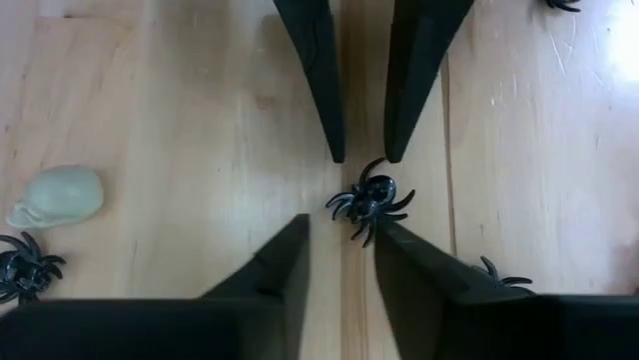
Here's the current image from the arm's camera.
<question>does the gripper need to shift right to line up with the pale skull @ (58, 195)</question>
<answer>no</answer>
